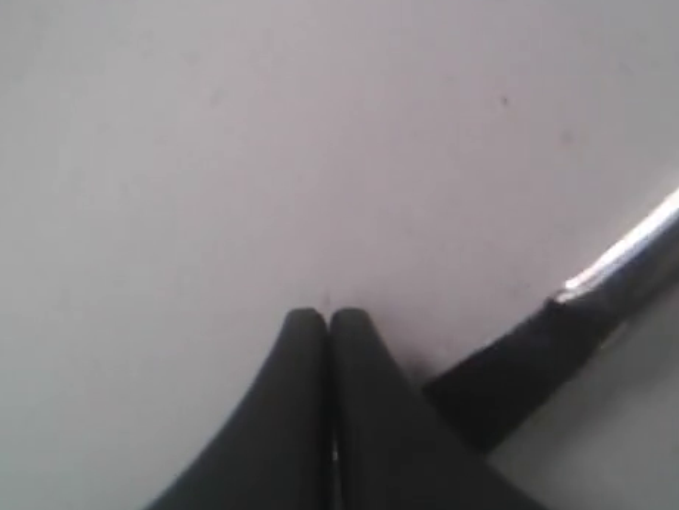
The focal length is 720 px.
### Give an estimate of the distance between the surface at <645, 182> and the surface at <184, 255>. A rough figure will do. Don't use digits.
Eighty-one millimetres.

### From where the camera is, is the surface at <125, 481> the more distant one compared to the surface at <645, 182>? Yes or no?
Yes.

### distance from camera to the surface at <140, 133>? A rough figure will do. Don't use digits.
One hundred thirty-seven millimetres.

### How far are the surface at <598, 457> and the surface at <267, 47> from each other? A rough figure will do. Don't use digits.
Eighty-eight millimetres.

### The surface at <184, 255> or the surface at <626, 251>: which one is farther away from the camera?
The surface at <184, 255>.

